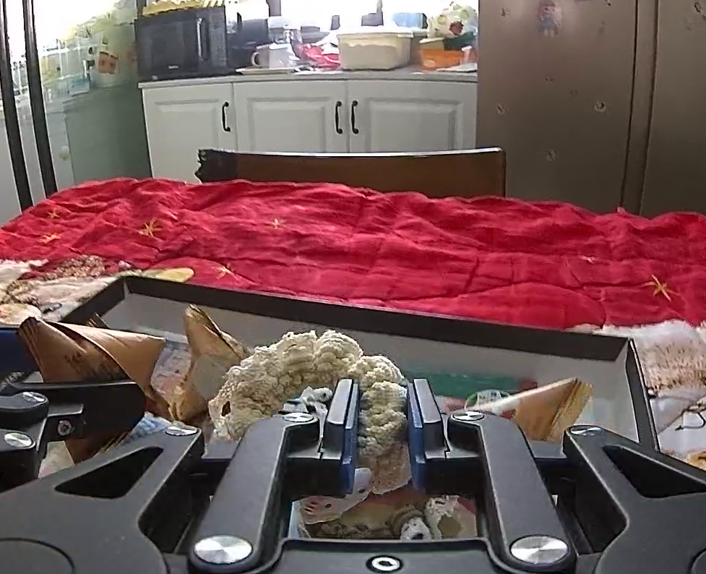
<question>point column 583, row 512 further than 0.1 ft from cam
True or false?</question>
<answer>true</answer>
<question>point column 363, row 3 further than 4.1 ft from cam
True or false?</question>
<answer>true</answer>
<question>point column 27, row 118 further than 3 ft from cam
True or false?</question>
<answer>true</answer>
<question>point column 355, row 53 further than 2.4 ft from cam
True or false?</question>
<answer>true</answer>
<question>point column 31, row 572 further than 0.089 ft from cam
True or false?</question>
<answer>true</answer>
<question>point column 677, row 383 further than 2 ft from cam
True or false?</question>
<answer>false</answer>
<question>Need depth of point column 165, row 133 from the camera. (in feet)</question>
<answer>6.7</answer>
